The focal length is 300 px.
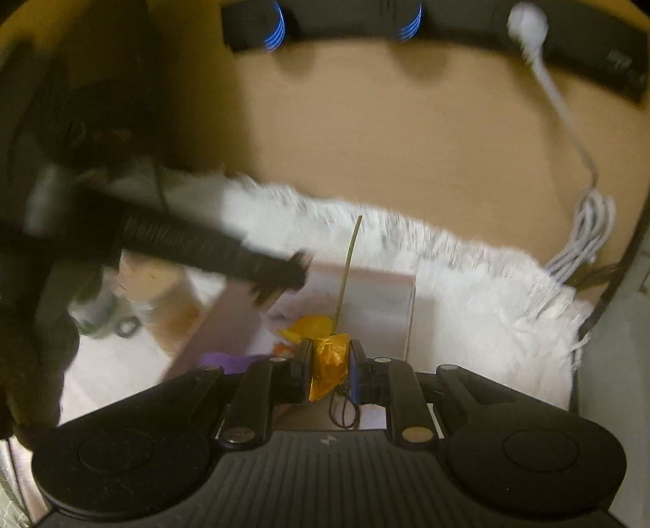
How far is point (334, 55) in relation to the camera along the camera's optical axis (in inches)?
10.64

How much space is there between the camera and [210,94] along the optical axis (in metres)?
0.369

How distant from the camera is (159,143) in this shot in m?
0.478

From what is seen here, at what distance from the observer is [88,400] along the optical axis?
257mm

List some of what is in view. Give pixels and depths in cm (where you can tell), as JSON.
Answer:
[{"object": "thin stem", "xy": [349, 259]}, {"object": "orange soft wrap", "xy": [328, 366], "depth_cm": 11.5}]

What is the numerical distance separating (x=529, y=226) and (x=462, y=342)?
0.499 feet

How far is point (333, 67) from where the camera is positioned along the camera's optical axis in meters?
0.281

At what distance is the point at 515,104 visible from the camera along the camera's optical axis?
21.8 cm

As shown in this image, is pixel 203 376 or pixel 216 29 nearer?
pixel 203 376

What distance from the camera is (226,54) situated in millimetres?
318

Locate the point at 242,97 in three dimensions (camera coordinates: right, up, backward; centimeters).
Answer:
(-12.4, 24.8, -35.3)

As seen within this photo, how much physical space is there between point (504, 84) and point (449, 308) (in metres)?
0.262

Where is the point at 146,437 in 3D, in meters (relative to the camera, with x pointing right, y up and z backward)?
(-0.039, -0.034, -0.048)

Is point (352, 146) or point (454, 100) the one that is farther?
point (352, 146)

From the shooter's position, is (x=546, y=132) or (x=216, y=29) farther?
(x=216, y=29)

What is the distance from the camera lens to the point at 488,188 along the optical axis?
0.924 feet

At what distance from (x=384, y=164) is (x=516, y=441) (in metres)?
0.324

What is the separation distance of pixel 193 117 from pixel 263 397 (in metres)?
0.492
